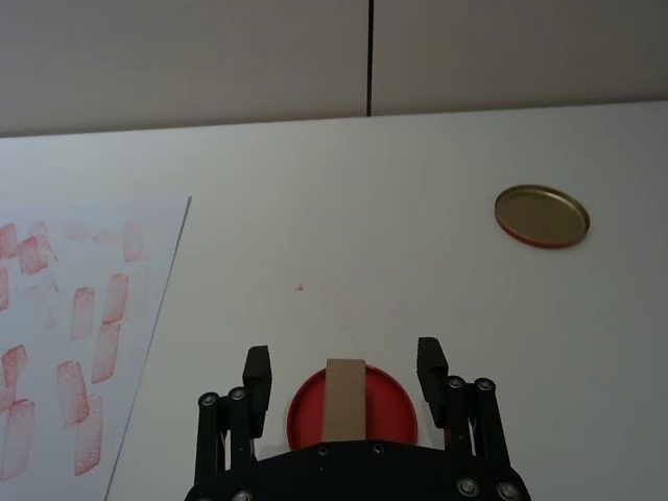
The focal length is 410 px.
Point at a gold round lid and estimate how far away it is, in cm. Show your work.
Pixel: (542, 216)
Edges: (495, 205), (589, 228)
Span in pixels = √((589 − 495)² + (228 − 205)²) = 97 px
True span ≈ 6.7 cm
Depth = focal length × true span / span in pixels = 410 × 6.7 / 97 = 28.3 cm
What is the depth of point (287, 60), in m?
0.36
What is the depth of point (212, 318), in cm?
26.0
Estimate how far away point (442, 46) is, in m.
0.35
